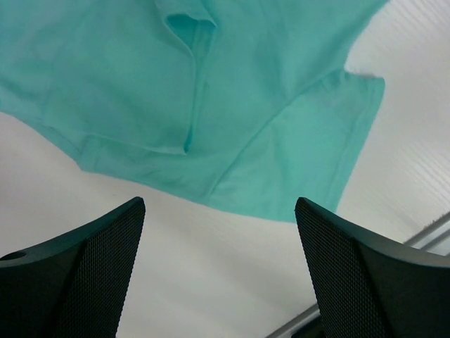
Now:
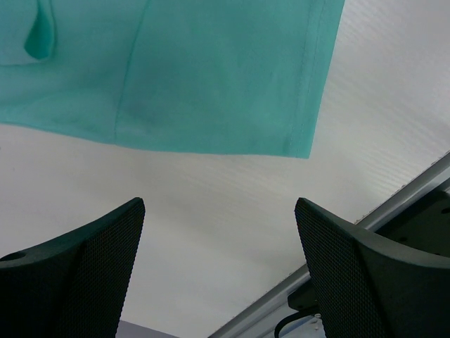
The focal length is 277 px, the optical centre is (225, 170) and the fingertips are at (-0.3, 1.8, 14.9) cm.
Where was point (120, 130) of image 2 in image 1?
[213, 196]
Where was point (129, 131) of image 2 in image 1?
[218, 198]
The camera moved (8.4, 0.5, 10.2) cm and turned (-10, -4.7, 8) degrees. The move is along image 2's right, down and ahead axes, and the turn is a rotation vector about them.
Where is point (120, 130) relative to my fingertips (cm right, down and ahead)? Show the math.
Same point in image 1: (213, 196)
Lens distortion: small
With the camera's turn undone = (213, 196) rotated by (10, 4.7, -8) degrees = (236, 147)
Parallax in x = 236 - 120 = 116 px
Pixels from centre = 236 - 225 = 11 px
Depth = (focal length * move right - pixels from centre * move ahead) / parallax = (277 * 8.4 - 11 * 10.2) / 116 = (2326.8 - 112.2) / 116 = 2214.6 / 116 = 19.1 cm
Right of the camera = (x - centre x) * depth / focal length = (120 - 225) * 19.1 / 277 = -7.2 cm
Down from the camera = (y - centre y) * depth / focal length = (130 - 170) * 19.1 / 277 = -2.8 cm
Offset = (right, down, depth) - fingertips = (-7.2, -2.8, 19.1) - (-0.3, 1.8, 14.9) = (-6.9, -4.6, 4.2) cm
Would the fingertips close on that exact spot? no
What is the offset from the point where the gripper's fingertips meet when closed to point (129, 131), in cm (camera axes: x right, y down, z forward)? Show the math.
Same point in image 1: (218, 198)
Lens distortion: small
With the camera's turn undone = (218, 198) rotated by (10, 4.7, -8) degrees = (241, 149)
Parallax in x = 241 - 129 = 112 px
Pixels from centre = 241 - 225 = 16 px
Depth = (focal length * move right - pixels from centre * move ahead) / parallax = (277 * 8.4 - 16 * 10.2) / 112 = (2326.8 - 163.2) / 112 = 2163.6 / 112 = 19.3 cm
Right of the camera = (x - centre x) * depth / focal length = (129 - 225) * 19.3 / 277 = -6.7 cm
Down from the camera = (y - centre y) * depth / focal length = (131 - 170) * 19.3 / 277 = -2.7 cm
Offset = (right, down, depth) - fingertips = (-6.7, -2.7, 19.3) - (-0.3, 1.8, 14.9) = (-6.4, -4.5, 4.4) cm
Would the fingertips close on that exact spot? no
